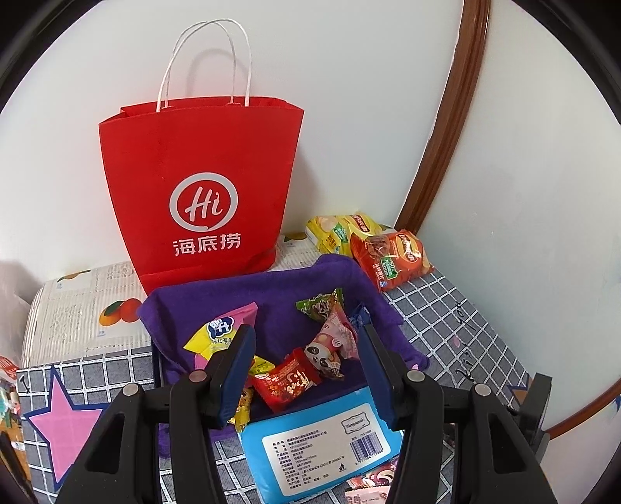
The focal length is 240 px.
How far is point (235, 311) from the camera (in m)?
0.270
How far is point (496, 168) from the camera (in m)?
0.411
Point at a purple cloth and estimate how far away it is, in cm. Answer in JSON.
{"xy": [173, 312], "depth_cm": 29.4}
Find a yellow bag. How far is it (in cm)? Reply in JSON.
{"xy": [330, 233], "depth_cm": 45.2}
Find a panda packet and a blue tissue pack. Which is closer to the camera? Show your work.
Panda packet: at (335, 342), depth: about 26.4 cm
Blue tissue pack: at (300, 454), depth: about 16.4 cm
Compare the depths: 16.4 < 26.4
Closer: blue tissue pack
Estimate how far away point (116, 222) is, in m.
0.300
